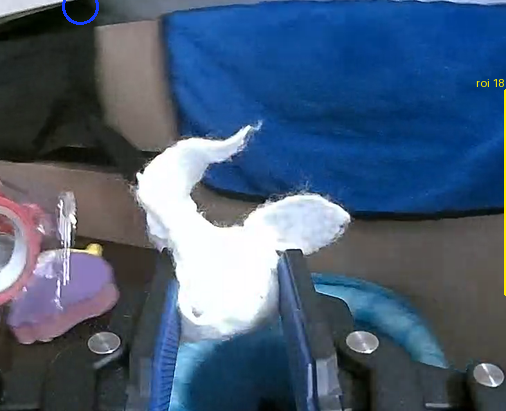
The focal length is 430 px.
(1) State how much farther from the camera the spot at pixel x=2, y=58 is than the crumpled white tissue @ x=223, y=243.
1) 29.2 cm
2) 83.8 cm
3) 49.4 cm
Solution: 1
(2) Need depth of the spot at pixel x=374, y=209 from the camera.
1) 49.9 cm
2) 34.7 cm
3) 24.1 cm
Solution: 2
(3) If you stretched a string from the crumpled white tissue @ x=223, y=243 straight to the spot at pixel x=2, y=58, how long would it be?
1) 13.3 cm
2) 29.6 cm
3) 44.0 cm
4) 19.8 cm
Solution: 3
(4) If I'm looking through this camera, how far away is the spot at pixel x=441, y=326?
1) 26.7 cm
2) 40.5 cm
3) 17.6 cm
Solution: 2
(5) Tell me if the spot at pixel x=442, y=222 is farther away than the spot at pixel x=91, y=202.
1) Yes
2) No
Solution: 2
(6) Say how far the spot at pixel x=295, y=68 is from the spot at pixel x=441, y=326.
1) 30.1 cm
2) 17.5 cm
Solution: 1
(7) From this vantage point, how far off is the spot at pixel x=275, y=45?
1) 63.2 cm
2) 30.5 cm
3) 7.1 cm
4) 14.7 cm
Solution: 2
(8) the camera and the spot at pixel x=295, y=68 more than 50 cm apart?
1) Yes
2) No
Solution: 2
